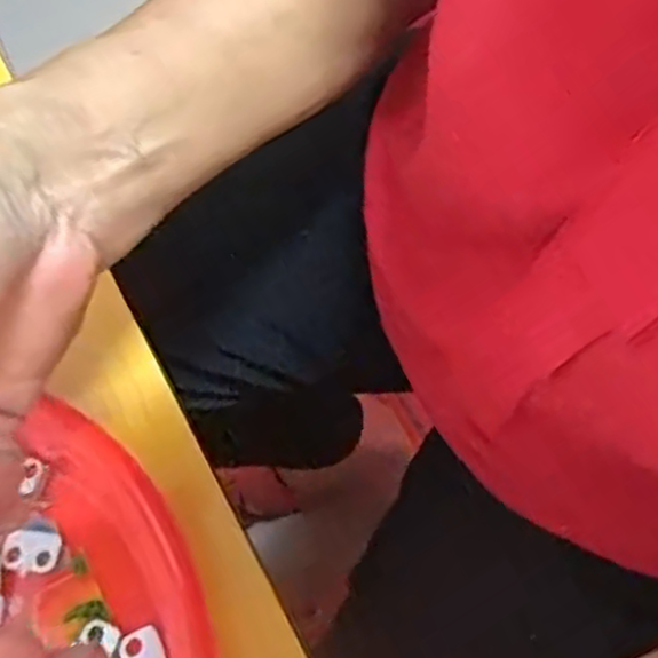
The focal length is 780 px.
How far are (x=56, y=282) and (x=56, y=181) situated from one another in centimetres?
2.7

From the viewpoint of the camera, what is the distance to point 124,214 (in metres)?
0.24

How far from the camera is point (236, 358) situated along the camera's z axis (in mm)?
434

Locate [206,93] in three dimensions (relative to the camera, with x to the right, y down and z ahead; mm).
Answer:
(-40, -80, 259)

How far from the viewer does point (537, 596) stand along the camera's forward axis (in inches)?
14.26

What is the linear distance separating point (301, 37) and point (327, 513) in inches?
22.54

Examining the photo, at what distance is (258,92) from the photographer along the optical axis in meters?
0.28

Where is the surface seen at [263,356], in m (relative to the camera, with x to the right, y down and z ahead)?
(-0.032, 0.010, 0.438)

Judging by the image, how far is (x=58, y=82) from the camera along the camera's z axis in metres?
0.23

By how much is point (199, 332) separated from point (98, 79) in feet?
0.66

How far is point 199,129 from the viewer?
0.26 m

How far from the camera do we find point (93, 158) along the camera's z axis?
23.1cm

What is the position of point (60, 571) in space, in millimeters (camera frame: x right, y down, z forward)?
(-88, 78, 303)

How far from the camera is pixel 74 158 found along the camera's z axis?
227 millimetres

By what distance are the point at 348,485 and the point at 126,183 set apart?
0.60 meters

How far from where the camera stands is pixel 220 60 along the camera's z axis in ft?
0.86
